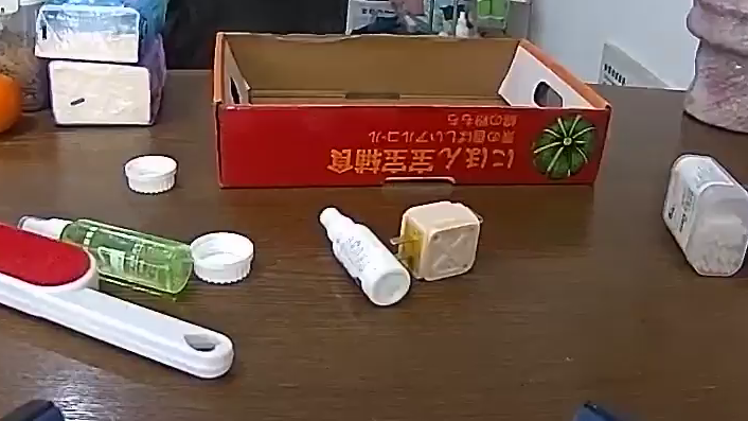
Q1. If the arm adds an item to the right end of the row formed by the green bottle located at (x=127, y=258) and the beige plug cube located at (x=440, y=234), which one does it go next to, the beige plug cube located at (x=440, y=234) or the green bottle located at (x=127, y=258)?
A1. the beige plug cube

Q2. Going to the beige plug cube located at (x=440, y=234) after the green bottle located at (x=127, y=258), would the gripper head left or right?
A2. right

